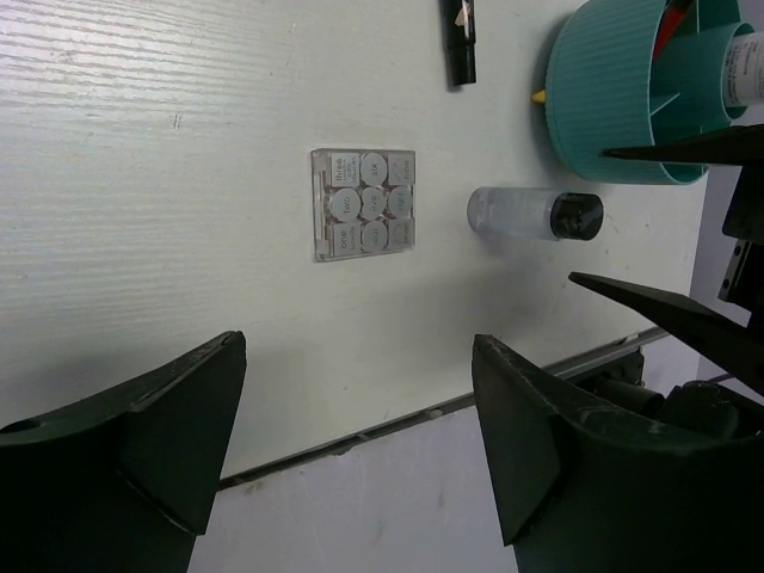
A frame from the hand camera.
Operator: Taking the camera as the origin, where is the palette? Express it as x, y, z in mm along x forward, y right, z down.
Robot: (288, -6, -54)
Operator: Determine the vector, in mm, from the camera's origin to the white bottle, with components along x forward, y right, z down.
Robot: (293, 235, -142)
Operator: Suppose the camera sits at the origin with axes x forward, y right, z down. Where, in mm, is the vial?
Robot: (312, 103, -52)
